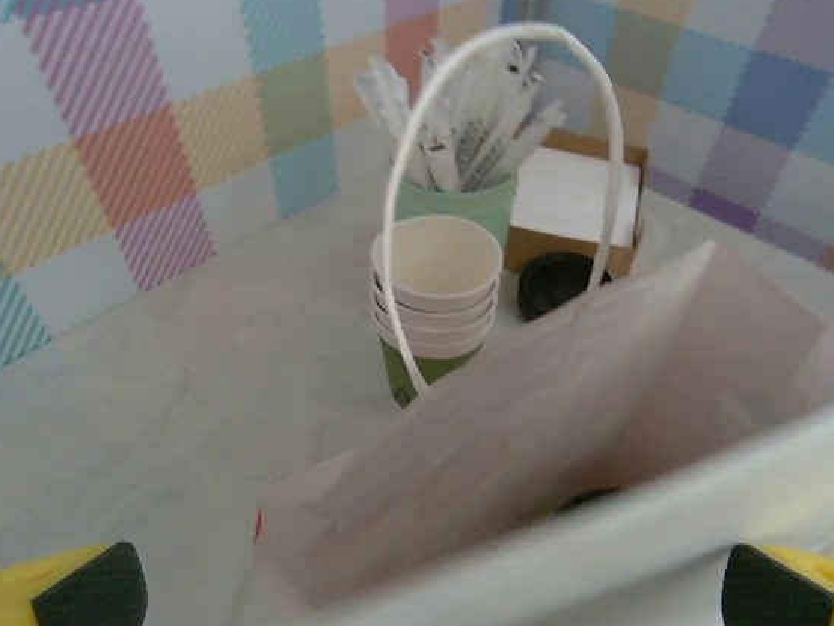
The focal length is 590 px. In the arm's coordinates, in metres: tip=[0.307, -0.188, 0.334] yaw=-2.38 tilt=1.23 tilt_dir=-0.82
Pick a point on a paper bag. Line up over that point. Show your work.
Paper bag: pixel (656, 388)
Spot straight below the gripper: below the image
Gap right in the image: about 0.121 m
Gap up in the image: about 0.161 m
Image right, in the arm's axes = (cos(yaw), sin(yaw)) = (cos(-2.38), sin(-2.38)) = (-0.724, -0.690)
Image up, in the arm's axes = (-sin(yaw), cos(yaw)) = (0.690, -0.724)
Move = gap right * image right + gap up * image up = 0.121 * (-0.724, -0.690) + 0.161 * (0.690, -0.724) = (0.023, -0.200) m
Target = tip + move = (0.307, -0.188) + (0.023, -0.200) = (0.330, -0.388) m
Distance to move = sqrt(0.023^2 + (-0.200)^2) = 0.201 m
Already lined up (within 0.02 m)? 0.201 >= 0.02, so no
